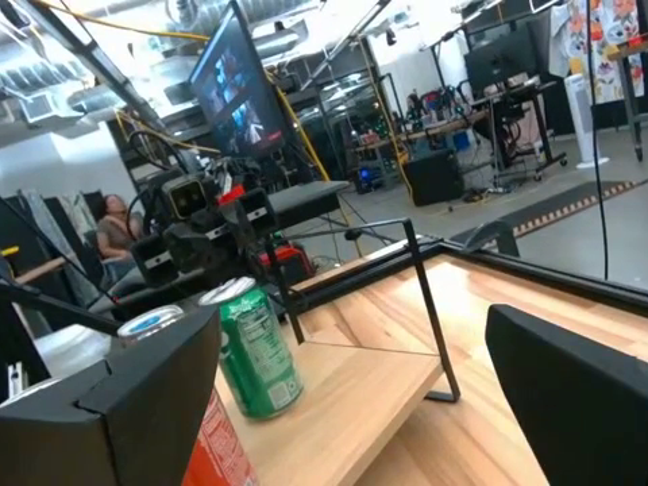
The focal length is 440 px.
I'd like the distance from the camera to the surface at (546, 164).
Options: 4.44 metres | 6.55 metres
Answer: 4.44 metres
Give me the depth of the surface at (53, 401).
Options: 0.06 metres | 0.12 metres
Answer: 0.06 metres
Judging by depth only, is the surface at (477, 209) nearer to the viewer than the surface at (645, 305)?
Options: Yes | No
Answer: No
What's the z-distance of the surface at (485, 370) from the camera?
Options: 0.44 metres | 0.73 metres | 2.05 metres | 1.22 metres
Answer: 0.44 metres
